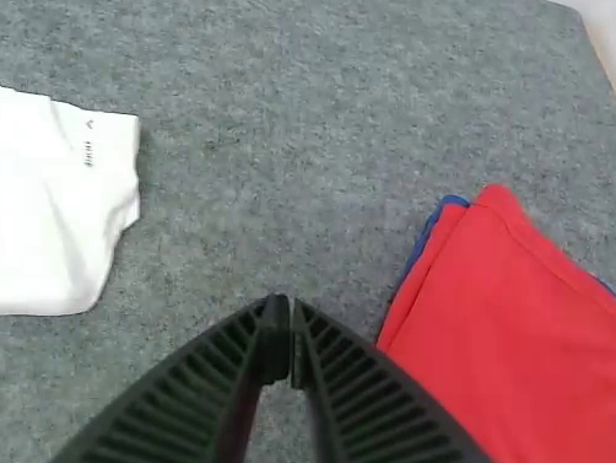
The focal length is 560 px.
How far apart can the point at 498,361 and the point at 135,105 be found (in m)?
0.27

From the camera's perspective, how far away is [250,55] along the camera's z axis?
0.40 m

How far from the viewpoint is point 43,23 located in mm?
353

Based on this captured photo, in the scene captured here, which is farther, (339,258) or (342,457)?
(339,258)

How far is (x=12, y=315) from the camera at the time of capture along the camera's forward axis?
268 millimetres

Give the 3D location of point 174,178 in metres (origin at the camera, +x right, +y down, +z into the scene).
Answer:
(-0.080, -0.032, 0.332)

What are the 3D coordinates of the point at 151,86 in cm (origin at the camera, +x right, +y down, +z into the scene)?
(-10.1, -9.4, 35.9)

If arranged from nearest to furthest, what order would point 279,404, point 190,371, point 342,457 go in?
point 342,457 → point 190,371 → point 279,404

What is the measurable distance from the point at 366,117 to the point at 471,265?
14.3 cm

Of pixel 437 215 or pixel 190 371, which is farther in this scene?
pixel 437 215

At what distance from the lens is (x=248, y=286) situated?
0.31 meters

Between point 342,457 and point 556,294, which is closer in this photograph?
point 342,457

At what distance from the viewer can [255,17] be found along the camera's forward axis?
42.3cm

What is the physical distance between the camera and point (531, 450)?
29.3cm

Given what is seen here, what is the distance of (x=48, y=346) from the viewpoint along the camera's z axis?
0.873ft

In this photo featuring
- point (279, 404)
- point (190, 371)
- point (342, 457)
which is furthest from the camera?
point (279, 404)

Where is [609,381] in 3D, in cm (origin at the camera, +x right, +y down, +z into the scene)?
(17.7, 8.8, 33.1)

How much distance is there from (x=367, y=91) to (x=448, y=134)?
0.236 feet

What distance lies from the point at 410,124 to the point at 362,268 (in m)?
0.14

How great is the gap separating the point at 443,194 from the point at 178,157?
7.43 inches

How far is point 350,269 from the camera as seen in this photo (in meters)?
0.34

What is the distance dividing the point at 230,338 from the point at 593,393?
28.2cm

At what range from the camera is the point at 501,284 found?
0.34 meters
